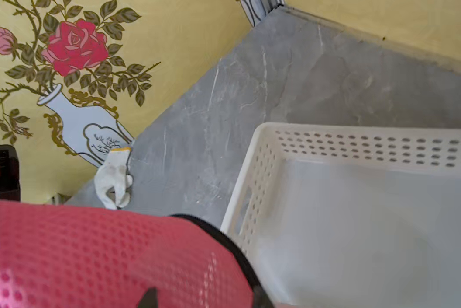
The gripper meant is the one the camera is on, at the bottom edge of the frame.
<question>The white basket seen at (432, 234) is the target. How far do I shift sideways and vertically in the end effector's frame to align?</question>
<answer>27.4 cm right; 16.6 cm down</answer>
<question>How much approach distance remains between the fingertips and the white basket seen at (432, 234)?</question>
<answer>~20.3 cm</answer>
